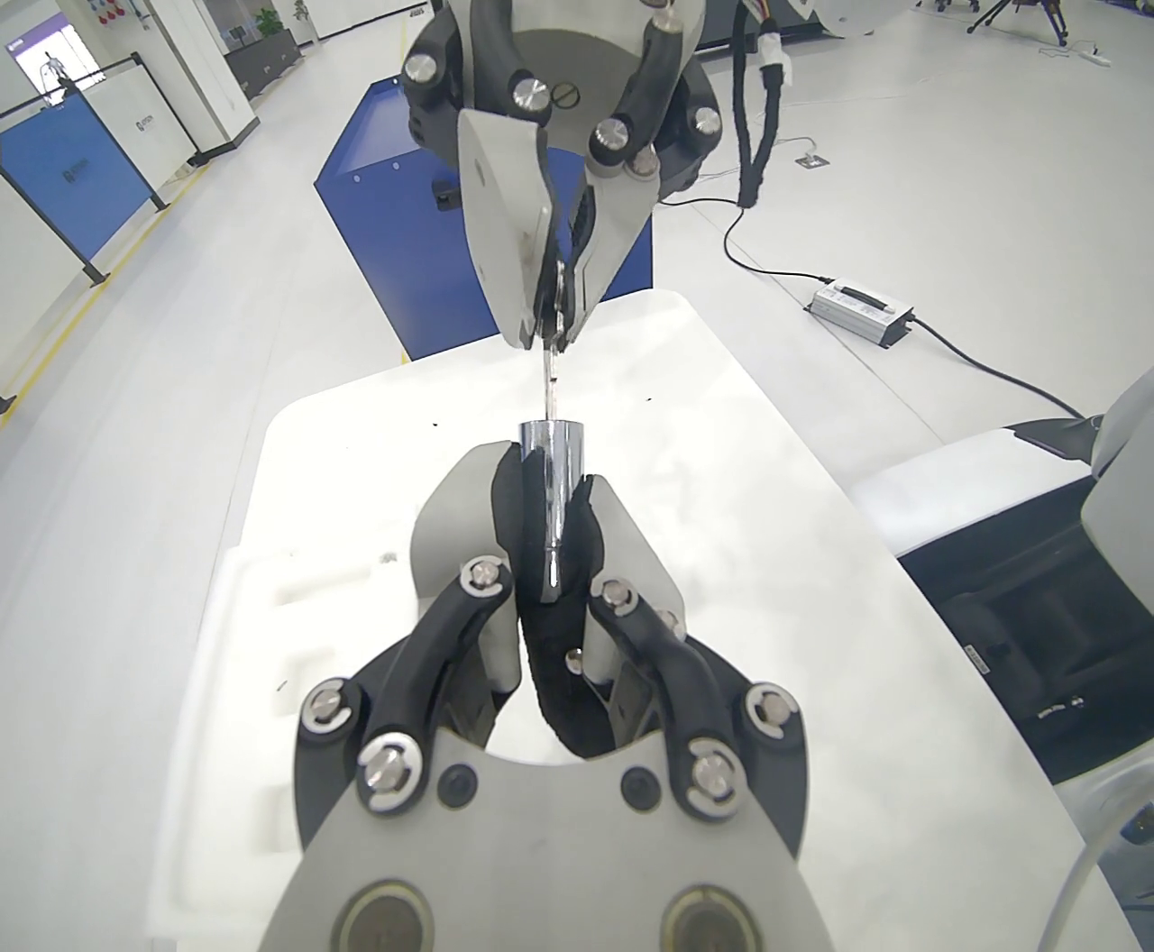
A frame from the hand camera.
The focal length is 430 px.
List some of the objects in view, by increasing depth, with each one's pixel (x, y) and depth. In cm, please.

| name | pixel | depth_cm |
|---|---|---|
| white foam tray | [275, 627] | 37.1 |
| blue partition panel | [375, 184] | 50.2 |
| silver power adapter | [882, 319] | 121.5 |

